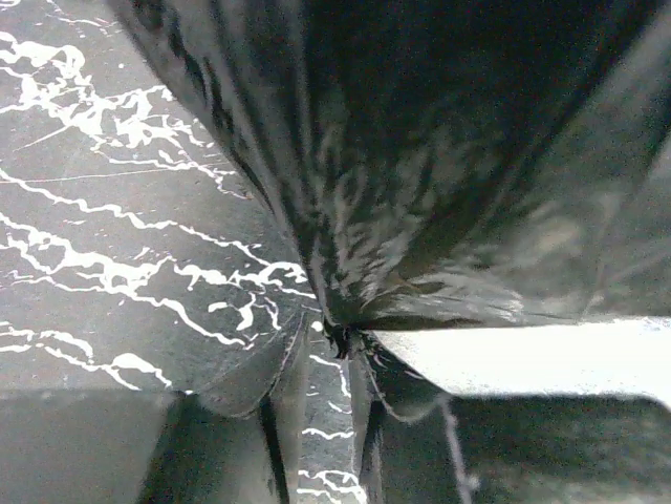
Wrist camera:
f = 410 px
<question>How far does the camera sit from the spot at (212,173) in cm?</question>
<answer>28.2 centimetres.</answer>
<question>Work out how far the spot at (163,319) is from the spot at (240,234). In cm, please.</question>
<answer>7.6 centimetres.</answer>
<question>Say whether the spot at (240,234) is located less than 42 centimetres from the camera that shot this. (yes/no)</question>
<answer>Yes.</answer>
